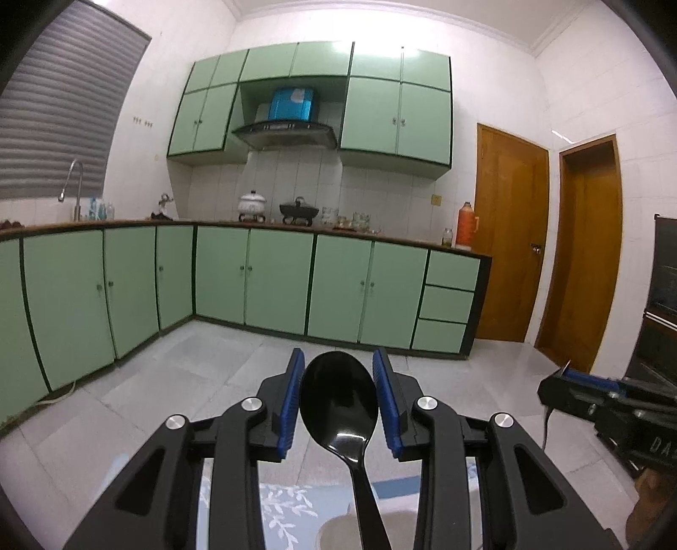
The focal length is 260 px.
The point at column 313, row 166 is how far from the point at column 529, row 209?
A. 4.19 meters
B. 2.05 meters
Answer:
B
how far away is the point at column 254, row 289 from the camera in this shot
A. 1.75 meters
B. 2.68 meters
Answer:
A
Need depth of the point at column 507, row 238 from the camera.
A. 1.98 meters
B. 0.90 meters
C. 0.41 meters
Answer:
A
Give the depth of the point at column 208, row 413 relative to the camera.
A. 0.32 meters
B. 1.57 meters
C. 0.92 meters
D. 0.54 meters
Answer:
C
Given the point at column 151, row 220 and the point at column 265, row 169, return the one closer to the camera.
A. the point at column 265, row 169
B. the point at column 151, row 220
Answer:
B
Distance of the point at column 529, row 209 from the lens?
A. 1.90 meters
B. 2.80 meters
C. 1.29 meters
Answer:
A
